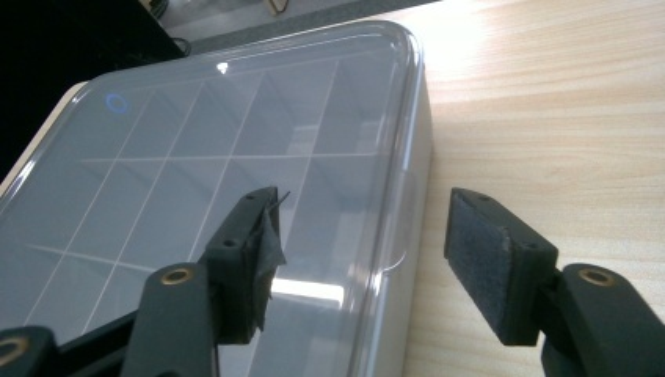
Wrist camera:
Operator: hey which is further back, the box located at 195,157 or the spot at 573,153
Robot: The box located at 195,157.
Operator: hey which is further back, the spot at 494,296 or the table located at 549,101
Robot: The table located at 549,101.
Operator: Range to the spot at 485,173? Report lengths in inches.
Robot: 8.7 in.
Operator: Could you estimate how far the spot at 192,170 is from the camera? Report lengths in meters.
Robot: 0.236 m.
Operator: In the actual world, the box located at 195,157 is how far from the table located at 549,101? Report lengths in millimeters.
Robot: 246 mm.
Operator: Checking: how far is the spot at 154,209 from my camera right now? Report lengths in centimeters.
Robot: 23.1 cm.
